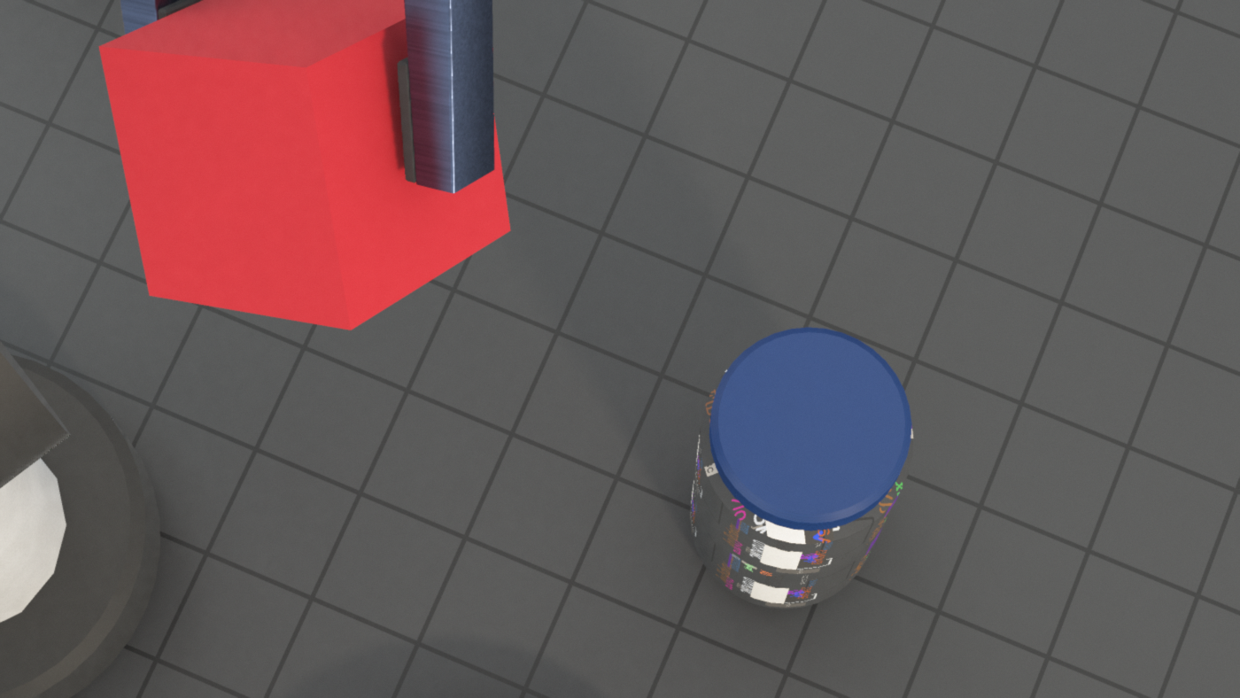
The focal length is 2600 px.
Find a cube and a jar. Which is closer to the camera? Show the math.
Cube: at (283, 161), depth: about 47.6 cm
Jar: at (798, 466), depth: about 70.8 cm
Compare the depths: 47.6 < 70.8
Answer: cube
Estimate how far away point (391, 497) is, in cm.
84.6
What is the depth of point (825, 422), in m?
0.71
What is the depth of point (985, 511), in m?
0.84
